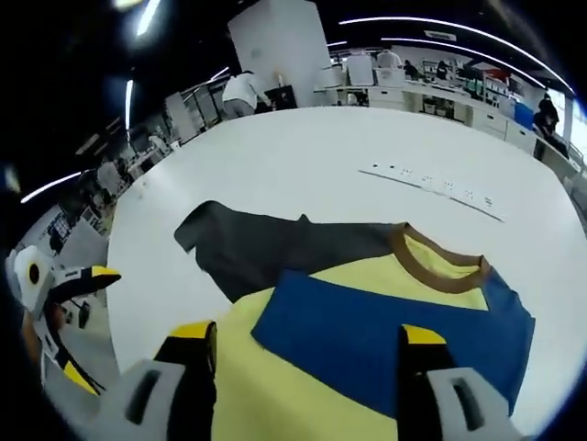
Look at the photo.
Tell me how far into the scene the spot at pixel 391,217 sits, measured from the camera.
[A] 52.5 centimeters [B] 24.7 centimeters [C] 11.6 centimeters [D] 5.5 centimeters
B
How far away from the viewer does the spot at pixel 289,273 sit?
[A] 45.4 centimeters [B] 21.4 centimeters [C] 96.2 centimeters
B
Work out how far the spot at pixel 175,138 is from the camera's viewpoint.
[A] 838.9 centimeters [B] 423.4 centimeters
B
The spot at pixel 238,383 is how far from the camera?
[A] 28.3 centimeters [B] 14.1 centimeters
B
